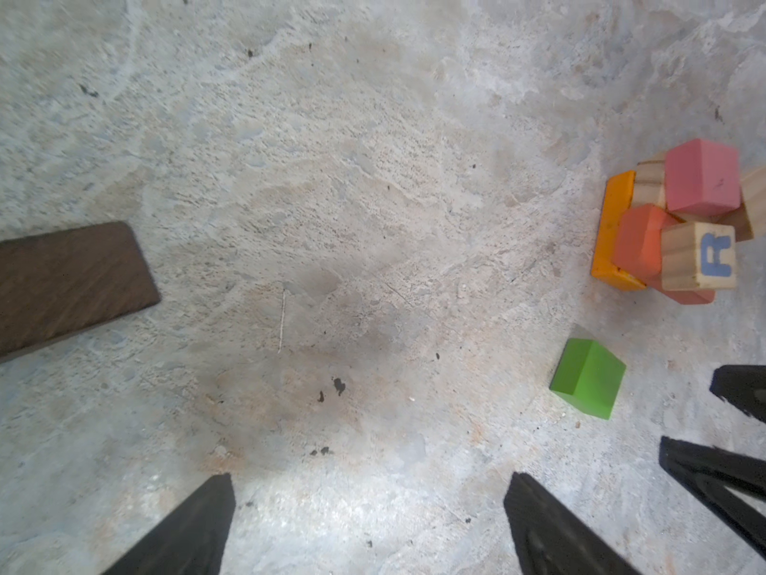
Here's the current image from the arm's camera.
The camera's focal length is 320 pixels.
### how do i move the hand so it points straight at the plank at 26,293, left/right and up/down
0.102 m to the left, then 0.048 m up

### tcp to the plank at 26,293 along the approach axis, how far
around 0.028 m

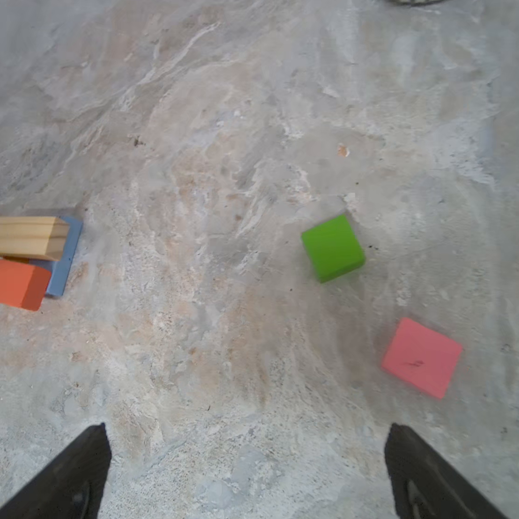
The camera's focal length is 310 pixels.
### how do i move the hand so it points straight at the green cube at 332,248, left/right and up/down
0.056 m to the right, then 0.008 m up

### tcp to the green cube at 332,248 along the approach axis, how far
around 0.115 m

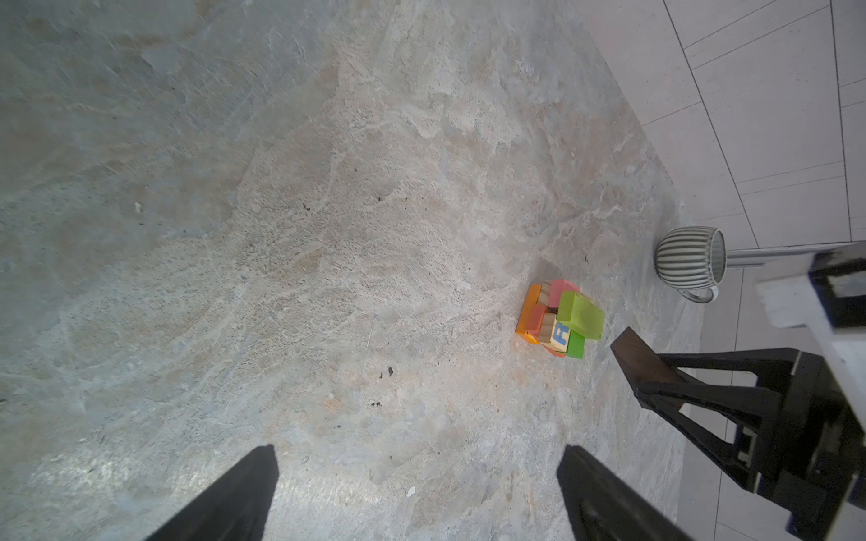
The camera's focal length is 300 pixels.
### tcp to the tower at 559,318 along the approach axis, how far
around 0.197 m

